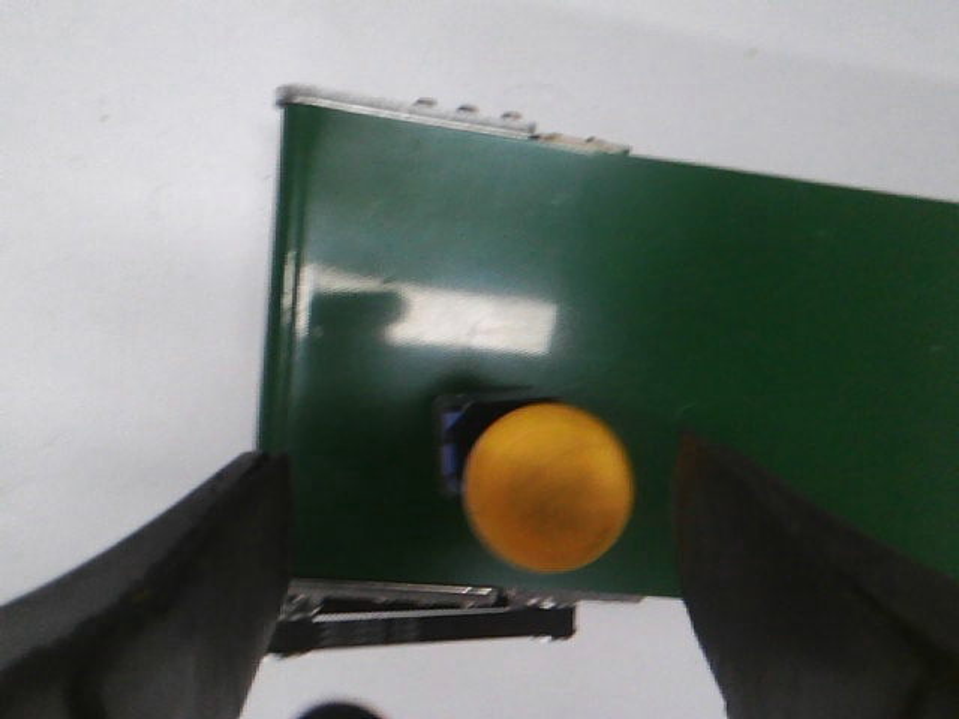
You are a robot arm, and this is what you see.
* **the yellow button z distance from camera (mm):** 157
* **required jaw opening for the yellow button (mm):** 37
